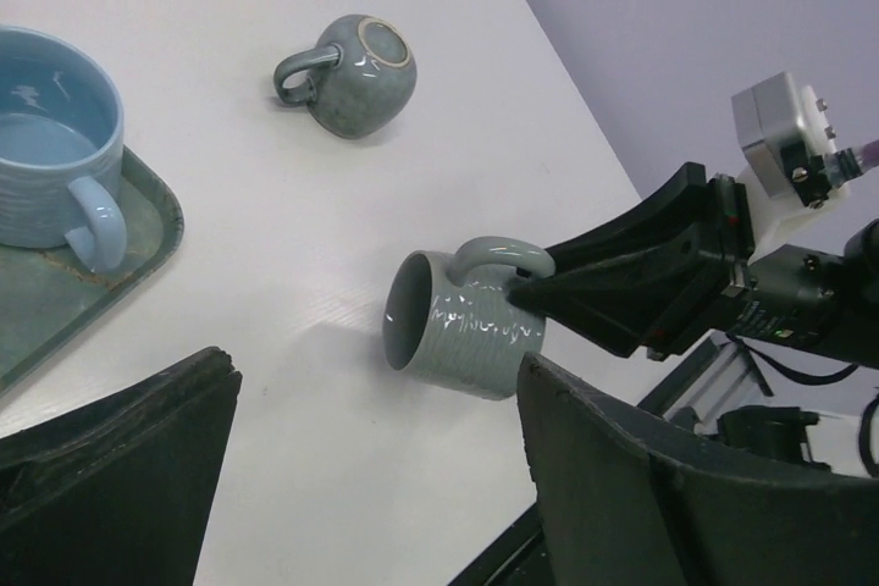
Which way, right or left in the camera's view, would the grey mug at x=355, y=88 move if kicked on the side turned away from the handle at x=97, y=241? left
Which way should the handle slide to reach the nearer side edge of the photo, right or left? left
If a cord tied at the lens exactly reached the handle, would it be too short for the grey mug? yes
